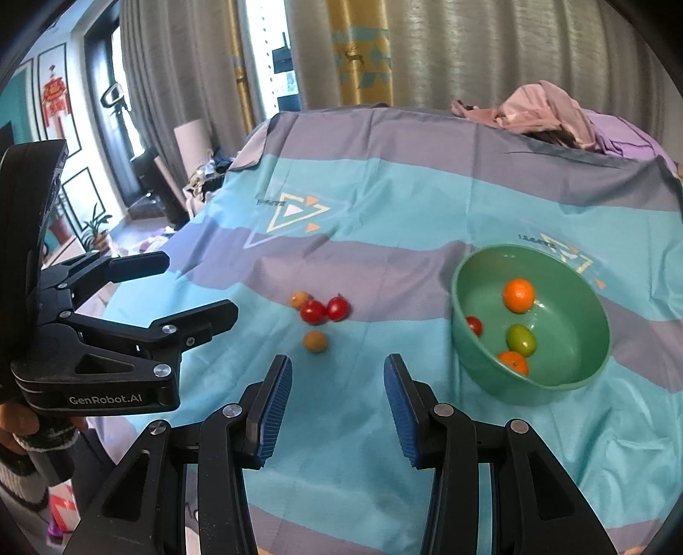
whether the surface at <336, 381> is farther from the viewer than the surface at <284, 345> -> no
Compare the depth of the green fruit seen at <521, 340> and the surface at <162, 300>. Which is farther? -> the surface at <162, 300>
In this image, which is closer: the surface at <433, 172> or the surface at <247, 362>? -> the surface at <247, 362>
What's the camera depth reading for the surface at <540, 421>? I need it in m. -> 0.184m
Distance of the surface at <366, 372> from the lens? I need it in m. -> 0.263m
